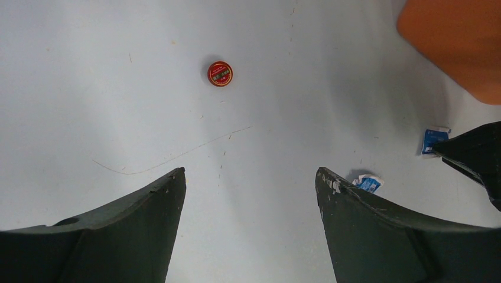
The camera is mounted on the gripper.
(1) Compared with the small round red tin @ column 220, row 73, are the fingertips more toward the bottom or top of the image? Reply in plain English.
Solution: The fingertips are nearer the bottom of the image than the small round red tin @ column 220, row 73.
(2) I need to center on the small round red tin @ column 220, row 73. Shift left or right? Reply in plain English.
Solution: Left, no doubt.
